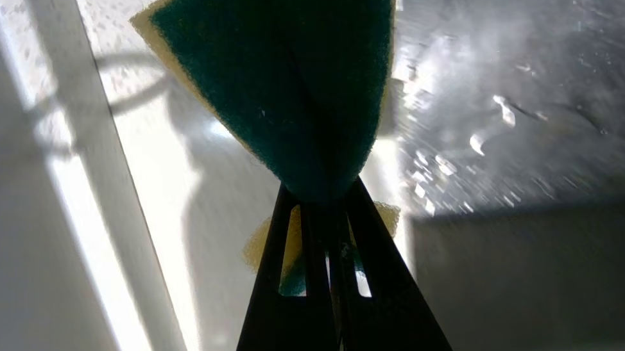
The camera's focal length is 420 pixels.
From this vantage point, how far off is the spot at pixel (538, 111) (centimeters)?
46.5

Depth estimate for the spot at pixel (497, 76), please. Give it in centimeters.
46.8

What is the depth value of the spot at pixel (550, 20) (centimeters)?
44.0

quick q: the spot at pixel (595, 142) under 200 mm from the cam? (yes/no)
no

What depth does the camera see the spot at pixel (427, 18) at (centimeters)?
46.1

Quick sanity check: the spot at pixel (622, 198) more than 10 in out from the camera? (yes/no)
yes

